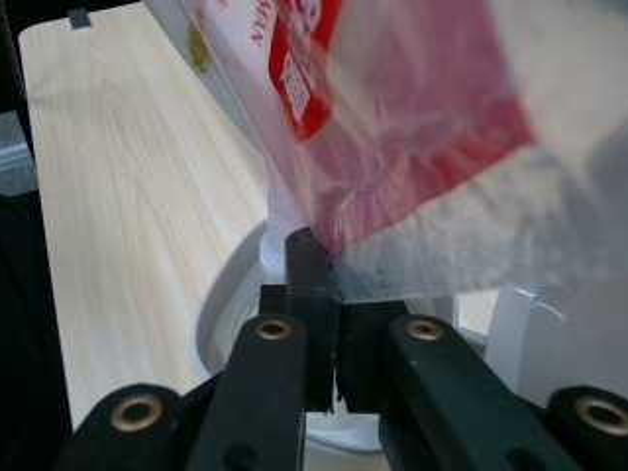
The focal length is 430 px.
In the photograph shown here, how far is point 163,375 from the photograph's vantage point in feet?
0.718

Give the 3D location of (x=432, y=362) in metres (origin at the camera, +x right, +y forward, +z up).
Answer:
(0.018, 0.066, -0.019)

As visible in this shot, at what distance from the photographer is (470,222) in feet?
0.235

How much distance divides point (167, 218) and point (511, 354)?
229 millimetres

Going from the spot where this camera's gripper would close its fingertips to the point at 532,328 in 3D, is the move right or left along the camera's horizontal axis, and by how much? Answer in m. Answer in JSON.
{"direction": "right", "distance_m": 0.060}

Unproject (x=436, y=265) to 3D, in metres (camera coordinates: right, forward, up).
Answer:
(0.022, 0.077, -0.005)

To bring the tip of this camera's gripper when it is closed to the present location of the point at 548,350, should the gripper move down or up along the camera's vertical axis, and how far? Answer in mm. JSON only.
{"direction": "down", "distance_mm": 26}

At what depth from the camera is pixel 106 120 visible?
35.1 centimetres

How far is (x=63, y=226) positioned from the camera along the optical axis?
0.916ft

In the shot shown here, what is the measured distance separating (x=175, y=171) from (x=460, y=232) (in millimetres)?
277

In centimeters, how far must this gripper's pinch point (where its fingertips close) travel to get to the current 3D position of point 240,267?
3.7

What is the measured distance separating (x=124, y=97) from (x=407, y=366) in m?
0.385

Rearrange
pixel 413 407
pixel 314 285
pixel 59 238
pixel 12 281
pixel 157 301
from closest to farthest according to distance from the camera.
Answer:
pixel 413 407, pixel 314 285, pixel 157 301, pixel 59 238, pixel 12 281

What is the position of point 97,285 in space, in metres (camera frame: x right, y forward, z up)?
(-0.133, 0.252, -0.031)

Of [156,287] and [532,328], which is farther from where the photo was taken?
[156,287]

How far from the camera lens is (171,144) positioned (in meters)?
0.332

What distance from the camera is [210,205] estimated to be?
0.294 m

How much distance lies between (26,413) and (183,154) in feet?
0.704

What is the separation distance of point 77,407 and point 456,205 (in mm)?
217

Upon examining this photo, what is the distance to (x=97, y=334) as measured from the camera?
232mm

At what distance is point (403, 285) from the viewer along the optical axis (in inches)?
3.22

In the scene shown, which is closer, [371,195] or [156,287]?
[371,195]

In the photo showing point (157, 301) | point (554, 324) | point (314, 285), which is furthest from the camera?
point (157, 301)

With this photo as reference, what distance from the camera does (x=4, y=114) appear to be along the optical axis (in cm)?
128.5

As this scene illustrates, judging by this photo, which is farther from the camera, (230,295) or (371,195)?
(230,295)

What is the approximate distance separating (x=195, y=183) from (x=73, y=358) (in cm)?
14.1

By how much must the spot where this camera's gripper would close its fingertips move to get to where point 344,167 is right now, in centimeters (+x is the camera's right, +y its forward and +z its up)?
(0.5, -2.5, 2.0)
